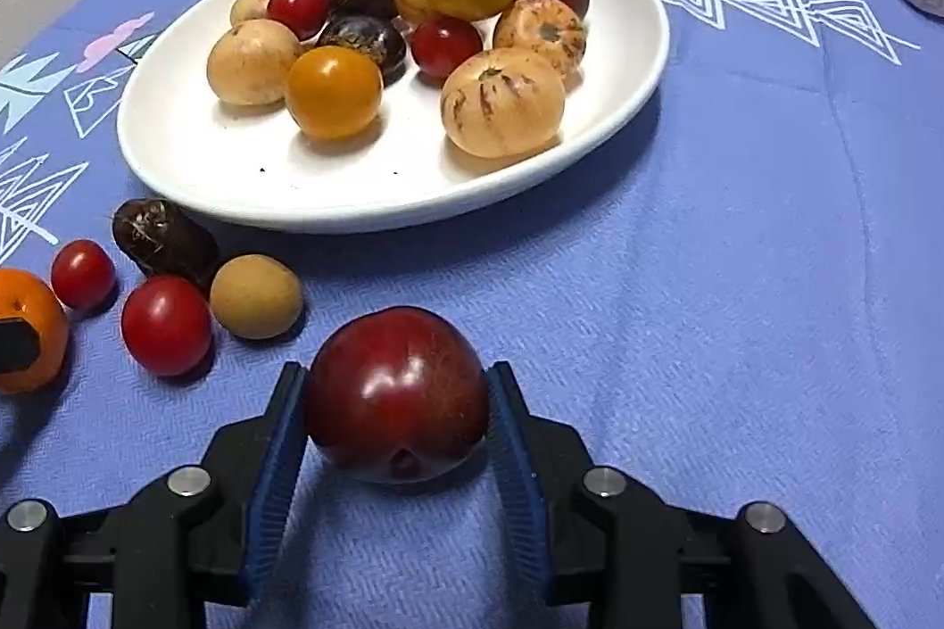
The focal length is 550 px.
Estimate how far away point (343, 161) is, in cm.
21.3
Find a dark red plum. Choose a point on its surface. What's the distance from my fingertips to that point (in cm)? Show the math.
Where the fingertips would meet: at (398, 394), depth ≈ 12.9 cm
Dark red plum: at (394, 395), depth ≈ 10.2 cm
Ahead = object depth - fingertip depth = 10.2 - 12.9 = -2.7 cm
Right of the fingertips ≈ -0.1 cm
Down from the fingertips ≈ -0.7 cm
Total distance = √(ahead² + right² + down²) = √((-2.7)² + (-0.1)² + (-0.7)²) = 2.8 cm
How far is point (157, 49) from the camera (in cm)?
26.5
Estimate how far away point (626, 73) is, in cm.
19.4
